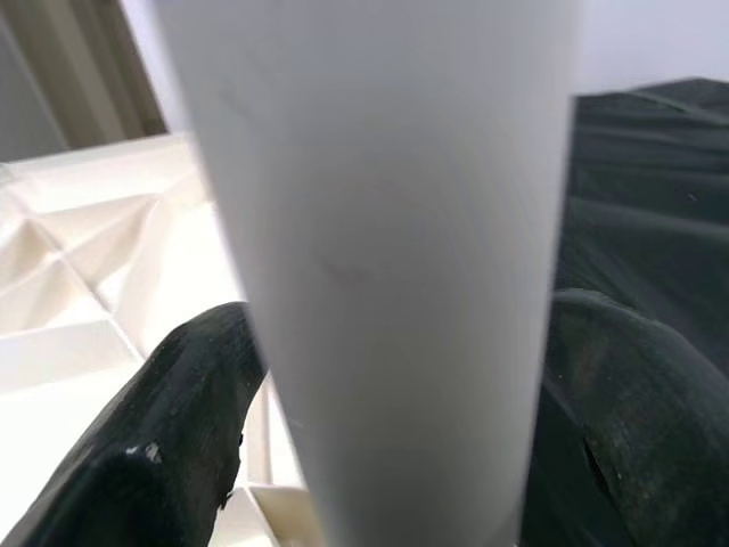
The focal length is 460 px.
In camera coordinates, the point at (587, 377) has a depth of 3 inches.
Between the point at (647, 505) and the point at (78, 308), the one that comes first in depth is the point at (647, 505).
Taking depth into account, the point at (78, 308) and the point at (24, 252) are 2 inches apart.
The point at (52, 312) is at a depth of 10 inches.
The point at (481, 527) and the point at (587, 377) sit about 1 inch from each other.
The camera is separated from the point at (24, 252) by 11 inches.
